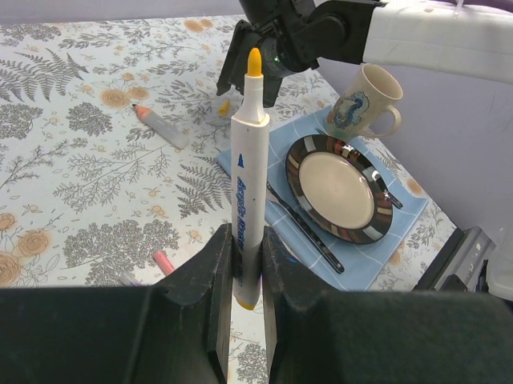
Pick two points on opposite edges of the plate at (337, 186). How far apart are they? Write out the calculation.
Physical span ~ 22.0 cm
Opposite edges: (294, 143), (384, 233)
Span in pixels = sqrt((384 - 294)**2 + (233 - 143)**2) = 127 px
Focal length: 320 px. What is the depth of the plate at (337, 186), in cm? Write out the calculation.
Distance from the camera = focal length * physical span / span in pixels = 320 * 22.0 / 127 = 55.4 cm
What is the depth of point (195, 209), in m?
0.444
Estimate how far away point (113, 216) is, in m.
0.391
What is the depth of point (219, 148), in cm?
51.8
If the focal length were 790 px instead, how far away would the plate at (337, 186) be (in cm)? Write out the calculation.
Distance from the camera = focal length * physical span / span in pixels = 790 * 22.0 / 127 = 136.9 cm
